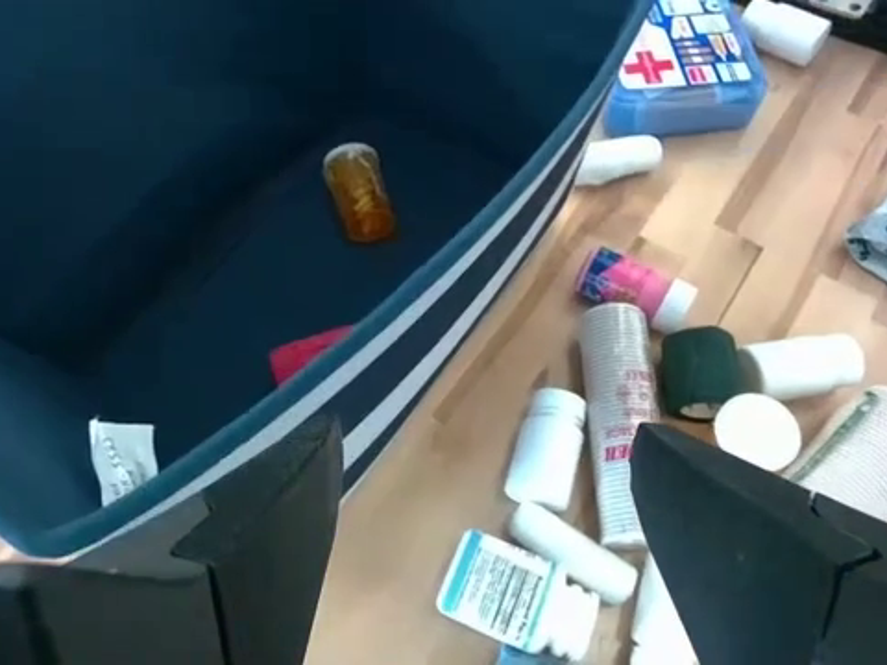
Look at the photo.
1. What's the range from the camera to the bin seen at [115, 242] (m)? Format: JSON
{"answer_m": 0.404}
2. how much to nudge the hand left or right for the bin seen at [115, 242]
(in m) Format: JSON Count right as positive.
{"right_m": -0.227}
